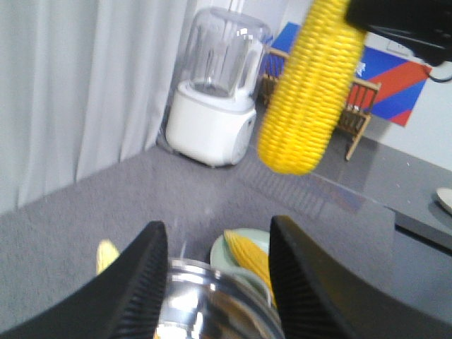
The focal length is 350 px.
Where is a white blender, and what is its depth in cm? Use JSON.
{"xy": [212, 114], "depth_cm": 84.6}
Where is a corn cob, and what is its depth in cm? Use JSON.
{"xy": [304, 113], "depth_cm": 24.0}
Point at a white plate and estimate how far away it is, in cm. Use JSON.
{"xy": [445, 193], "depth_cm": 111.7}
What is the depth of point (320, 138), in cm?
24.5
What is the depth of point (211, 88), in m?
0.897
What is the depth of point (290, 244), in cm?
9.5
